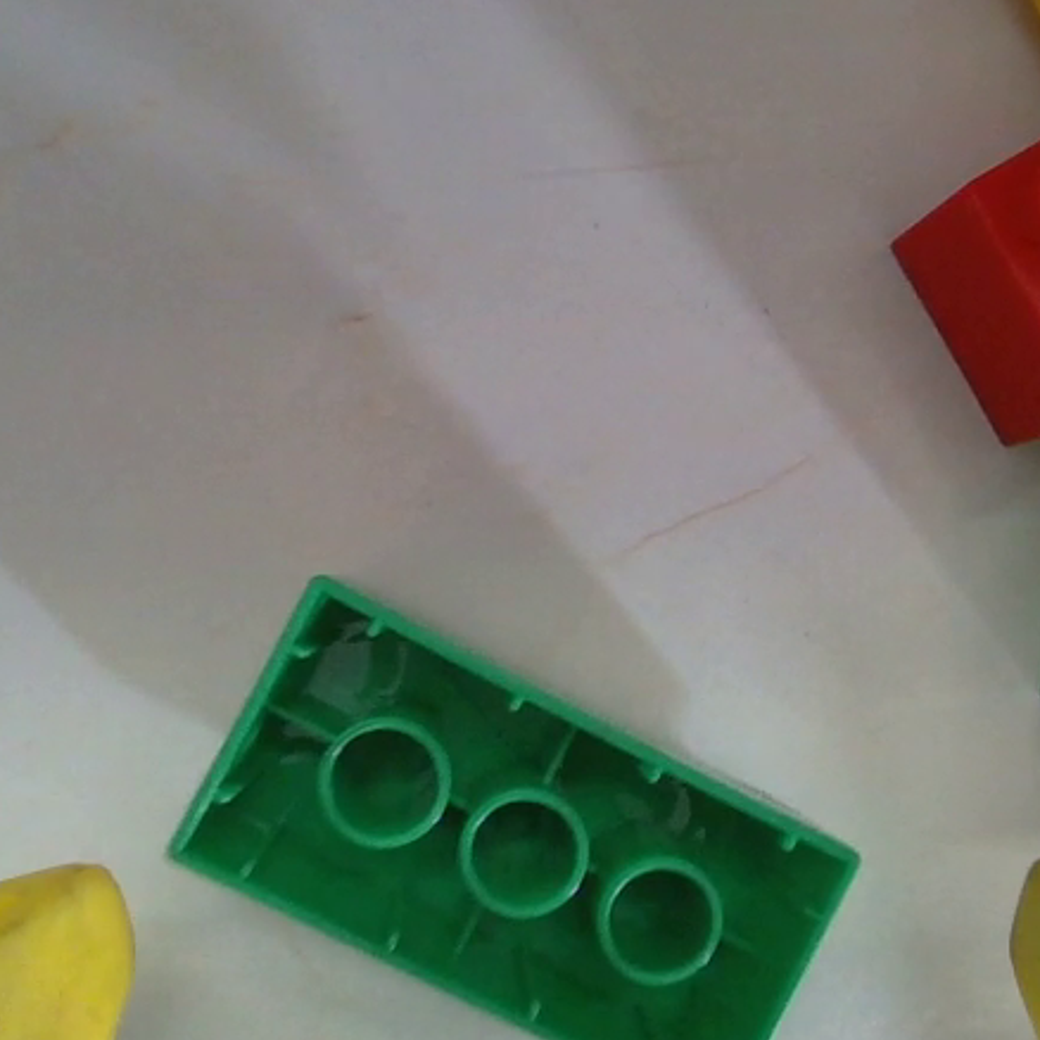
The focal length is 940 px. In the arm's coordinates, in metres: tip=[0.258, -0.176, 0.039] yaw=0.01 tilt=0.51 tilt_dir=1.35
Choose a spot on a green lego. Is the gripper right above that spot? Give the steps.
Green lego: at (402, 796)
Spot straight below the gripper: (559, 885)
Offset right in the image ≈ -0.017 m
Offset up in the image ≈ 0.008 m
Image right, in the arm's axes = (cos(yaw), sin(yaw)) = (cos(0.01), sin(0.01)) = (1.000, 0.010)
Image up, in the arm's axes = (-sin(yaw), cos(yaw)) = (-0.010, 1.000)
Move = offset right × image right + offset up × image up = -0.017 × (1.000, 0.010) + 0.008 × (-0.010, 1.000) = (-0.017, 0.008) m
Target = tip + move = (0.258, -0.176) + (-0.017, 0.008) = (0.241, -0.168) m
Length of the move = √((-0.017)² + 0.008²) = 0.019 m
Lined up (within 0.02 m)? 0.019 < 0.02, so yes
